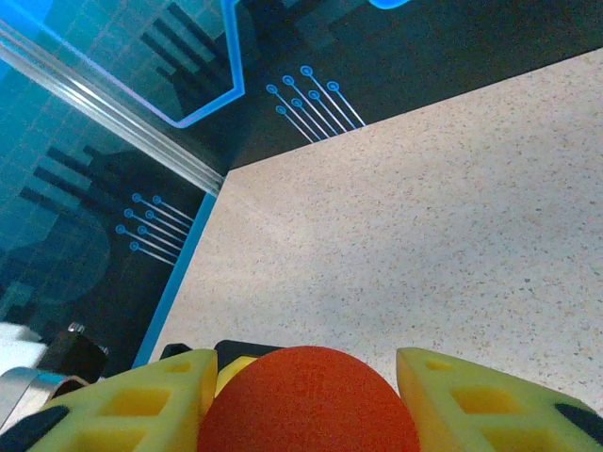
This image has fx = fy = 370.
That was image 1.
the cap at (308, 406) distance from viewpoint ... 82 millimeters
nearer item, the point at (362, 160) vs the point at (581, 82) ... the point at (581, 82)
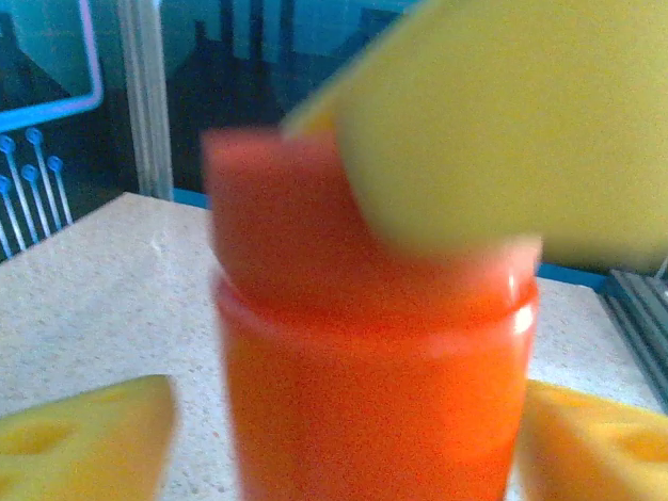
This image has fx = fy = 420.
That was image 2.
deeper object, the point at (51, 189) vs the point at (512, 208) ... the point at (51, 189)
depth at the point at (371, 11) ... 520 millimeters
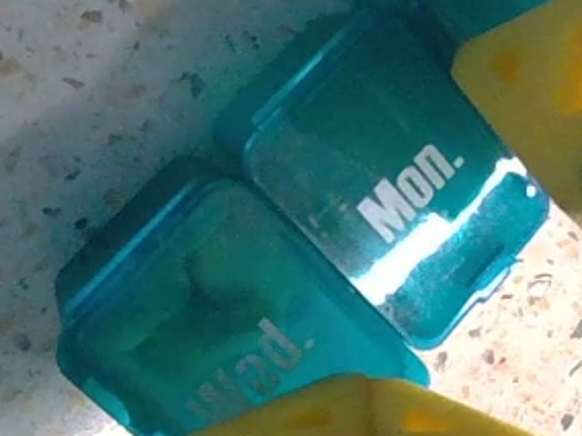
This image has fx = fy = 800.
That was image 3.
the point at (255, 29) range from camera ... 112 millimeters
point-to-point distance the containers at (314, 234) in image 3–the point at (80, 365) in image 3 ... 30 millimeters
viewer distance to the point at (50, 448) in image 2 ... 61 millimeters
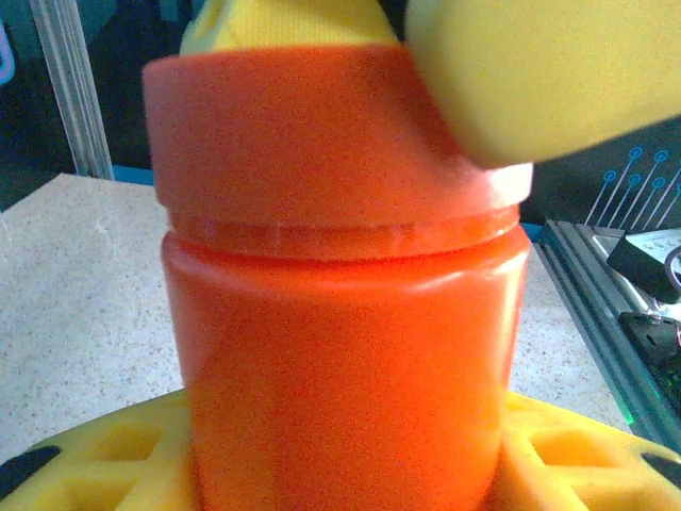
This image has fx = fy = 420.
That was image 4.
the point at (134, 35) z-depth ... 553 millimeters
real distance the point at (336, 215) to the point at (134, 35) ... 650 millimeters
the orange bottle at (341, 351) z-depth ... 46 millimeters
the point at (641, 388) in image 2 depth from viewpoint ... 409 millimeters
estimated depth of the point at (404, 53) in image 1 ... 445 millimeters
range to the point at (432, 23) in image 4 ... 31 millimeters
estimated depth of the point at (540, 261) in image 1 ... 315 millimeters
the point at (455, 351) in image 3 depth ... 137 millimeters
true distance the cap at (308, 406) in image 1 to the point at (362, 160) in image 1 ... 485 millimeters
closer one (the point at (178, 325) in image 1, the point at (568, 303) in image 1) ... the point at (568, 303) in image 1
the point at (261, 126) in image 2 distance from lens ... 623 millimeters
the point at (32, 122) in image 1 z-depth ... 638 millimeters
